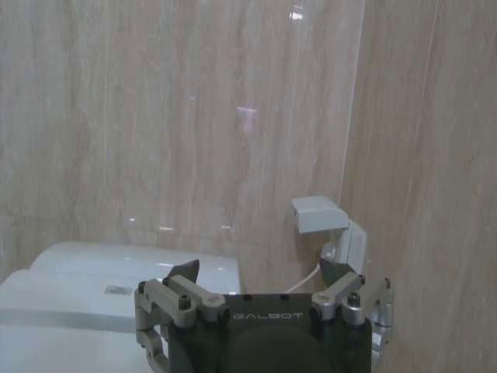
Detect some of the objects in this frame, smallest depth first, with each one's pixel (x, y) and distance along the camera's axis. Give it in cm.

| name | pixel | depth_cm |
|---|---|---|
| white toilet | [73, 310] | 38.7 |
| white wall-mounted holder | [314, 214] | 55.7 |

